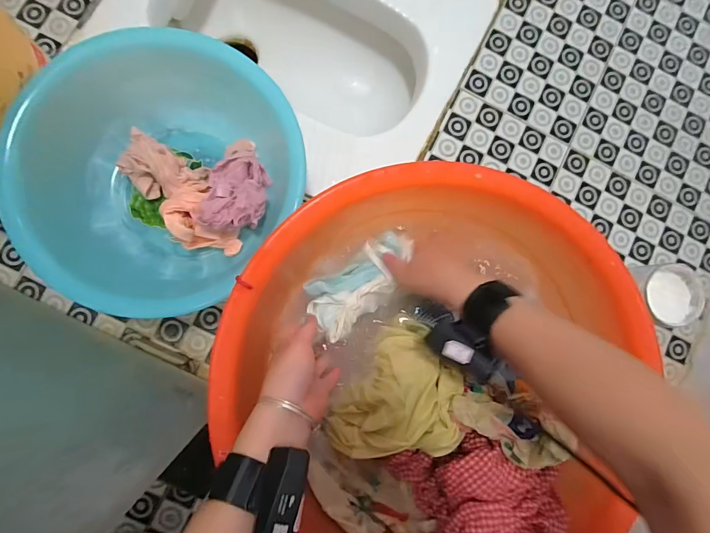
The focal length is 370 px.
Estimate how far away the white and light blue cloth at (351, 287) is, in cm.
48.2
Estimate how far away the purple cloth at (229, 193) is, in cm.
46.2
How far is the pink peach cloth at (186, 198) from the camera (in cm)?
46.5
